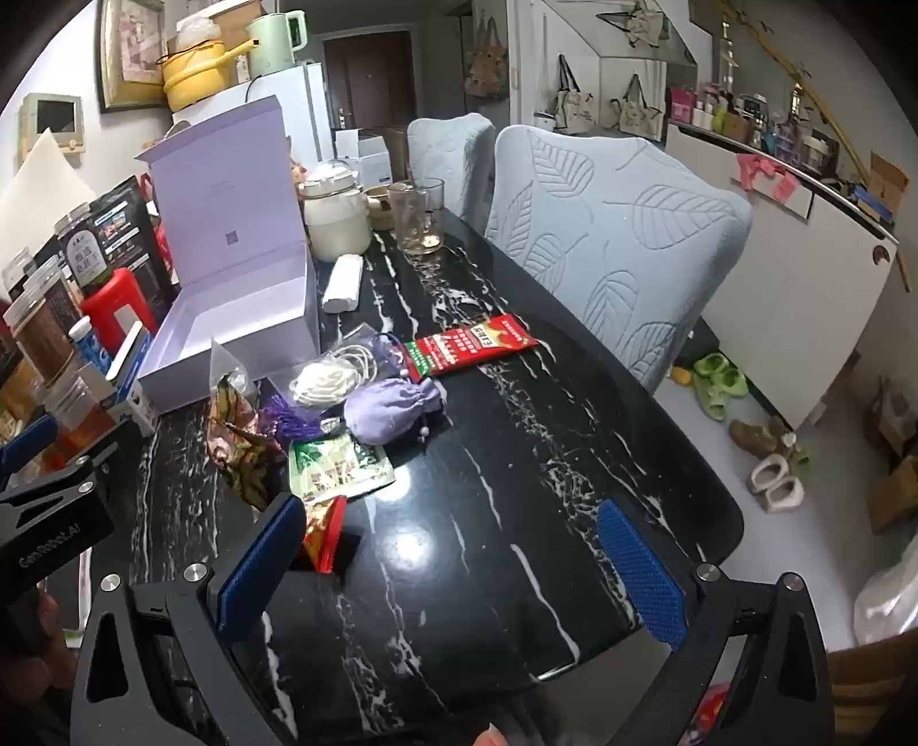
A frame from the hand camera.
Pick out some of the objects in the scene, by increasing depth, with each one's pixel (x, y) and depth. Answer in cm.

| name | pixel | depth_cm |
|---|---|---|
| brown gold snack wrapper | [247, 459] | 21.3 |
| red snack packet | [325, 518] | 21.6 |
| purple drawstring pouch | [378, 412] | 26.3 |
| purple tassel | [277, 420] | 28.6 |
| coiled white cable | [326, 382] | 30.8 |
| red snack packet | [438, 354] | 33.8 |
| light blue covered chair | [633, 243] | 35.0 |
| lavender gift box | [228, 208] | 38.9 |
| white power bank | [341, 294] | 41.3 |
| white ceramic jar | [336, 218] | 45.6 |
| clear glass cup | [417, 205] | 45.7 |
| light blue covered chair | [459, 151] | 63.3 |
| green clog | [711, 399] | 118.5 |
| green clog | [729, 379] | 121.9 |
| green clog | [711, 364] | 128.0 |

